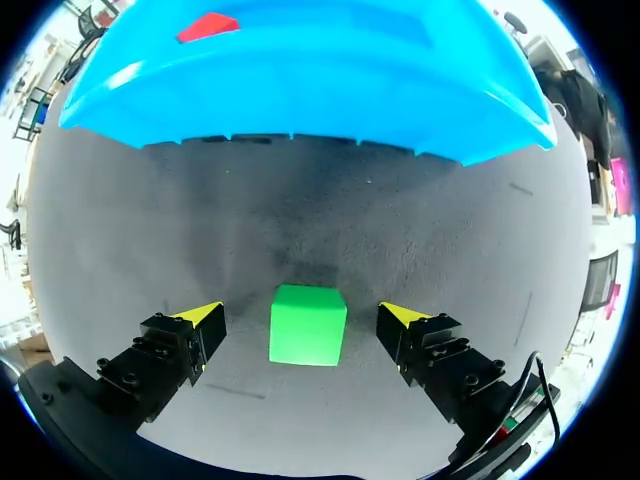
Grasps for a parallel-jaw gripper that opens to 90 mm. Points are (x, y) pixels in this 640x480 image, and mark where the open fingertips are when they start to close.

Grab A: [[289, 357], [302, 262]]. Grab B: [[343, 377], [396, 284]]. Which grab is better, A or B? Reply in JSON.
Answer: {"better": "A", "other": "misses"}

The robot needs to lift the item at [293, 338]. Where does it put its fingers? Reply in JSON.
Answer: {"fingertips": [[255, 310], [359, 320]]}

